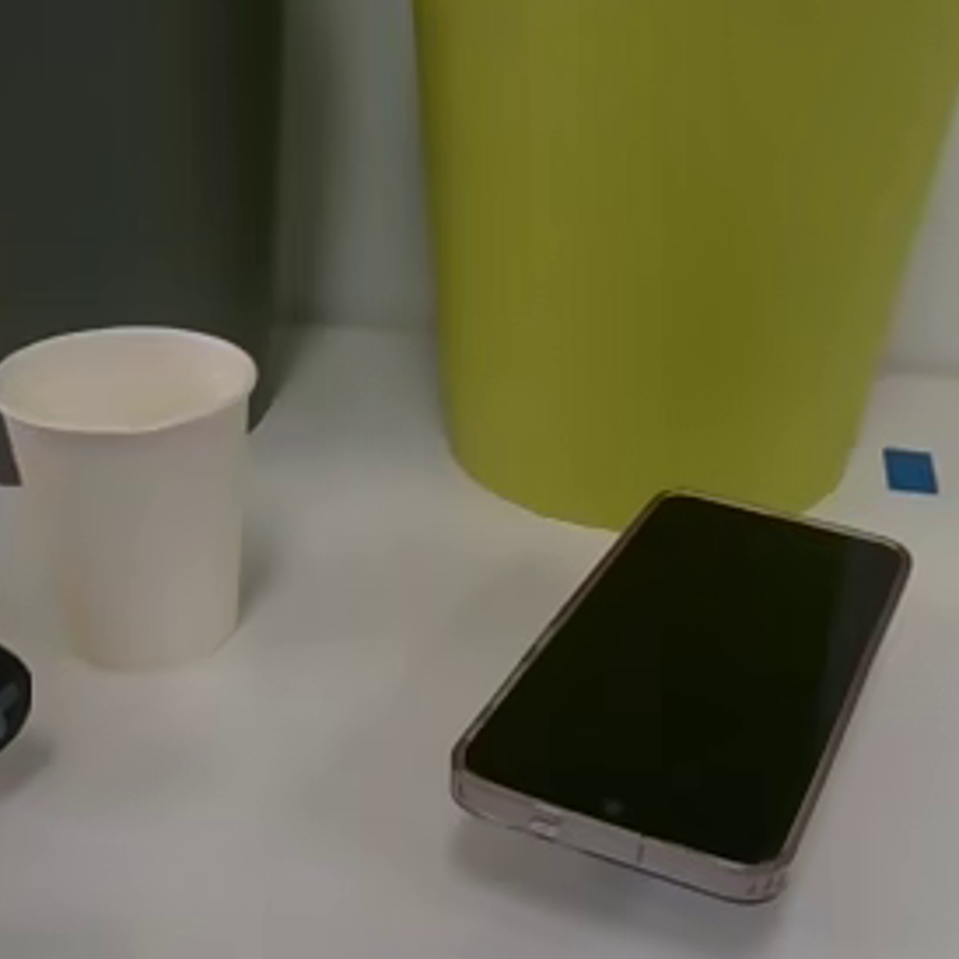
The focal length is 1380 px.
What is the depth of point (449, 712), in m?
0.392
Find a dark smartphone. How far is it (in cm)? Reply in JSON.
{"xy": [694, 694], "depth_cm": 33.6}
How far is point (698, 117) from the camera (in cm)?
39.3
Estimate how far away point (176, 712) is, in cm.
38.8
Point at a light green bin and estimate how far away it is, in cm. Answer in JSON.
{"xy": [694, 110], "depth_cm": 39.3}
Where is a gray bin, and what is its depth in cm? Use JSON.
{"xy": [12, 43], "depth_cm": 41.0}
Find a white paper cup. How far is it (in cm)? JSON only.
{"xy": [131, 491], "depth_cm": 36.1}
